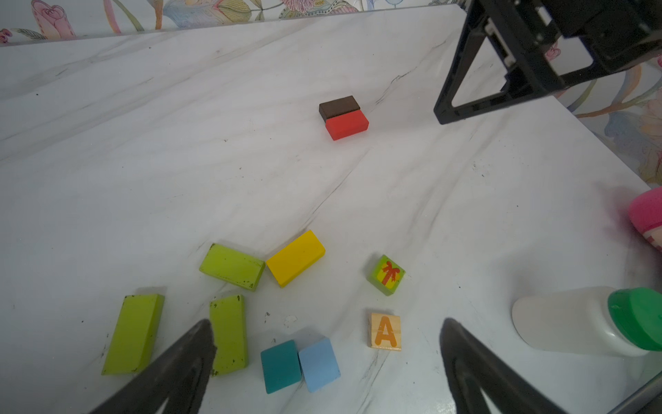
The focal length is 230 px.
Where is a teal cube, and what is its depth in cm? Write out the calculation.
Pixel: (280, 366)
Edges: (263, 370), (299, 362)
Apparent size = √((299 - 263)² + (370 - 362)²) = 37 px
Real size ≈ 3.1 cm
Distance from the camera = focal length × real size / apparent size = 230 × 3.1 / 37 = 19.3 cm
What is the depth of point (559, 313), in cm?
21.3
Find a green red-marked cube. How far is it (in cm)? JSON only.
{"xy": [387, 274], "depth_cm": 25.1}
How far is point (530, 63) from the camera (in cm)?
11.7
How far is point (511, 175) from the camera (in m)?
0.355
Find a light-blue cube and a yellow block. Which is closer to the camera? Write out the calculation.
Light-blue cube: at (319, 364), depth ≈ 20.1 cm
Yellow block: at (296, 258), depth ≈ 25.6 cm
Depths: 20.1 < 25.6
Answer: light-blue cube
